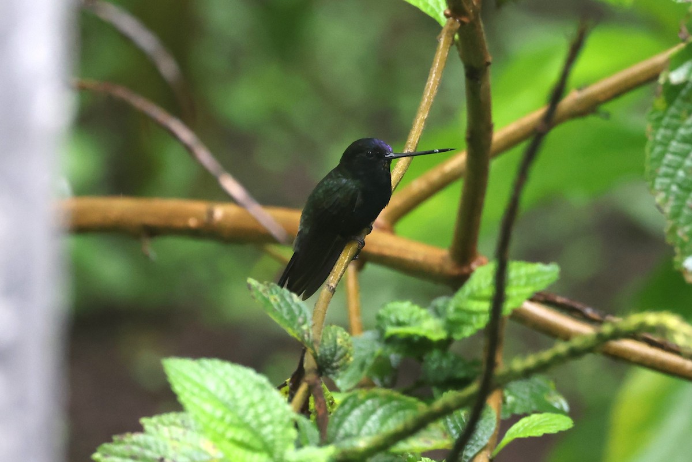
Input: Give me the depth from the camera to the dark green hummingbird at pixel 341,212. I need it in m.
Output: 0.371
